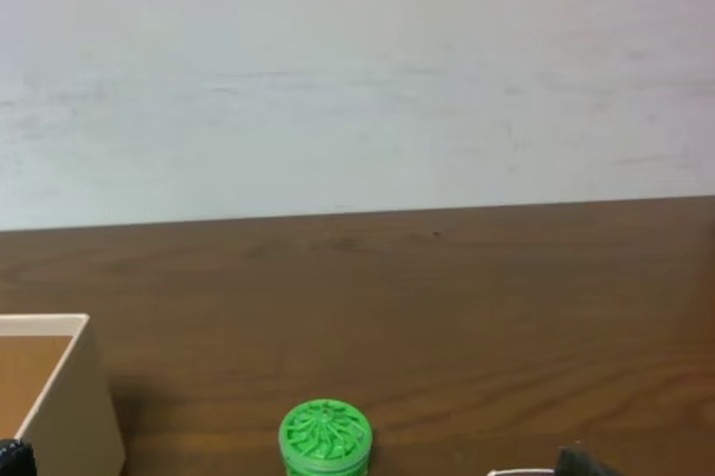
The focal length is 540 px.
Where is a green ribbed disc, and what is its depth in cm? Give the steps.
Location: (326, 431)
Opposite edges: (281, 445), (370, 445)
Apparent span = 370 − 281 = 89 px
Real span ≈ 4.7 cm
Depth = focal length × real span / apparent span = 540 × 4.7 / 89 = 28.5 cm
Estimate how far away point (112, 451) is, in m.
0.298
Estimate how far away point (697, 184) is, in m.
0.626
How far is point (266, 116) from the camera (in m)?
0.560
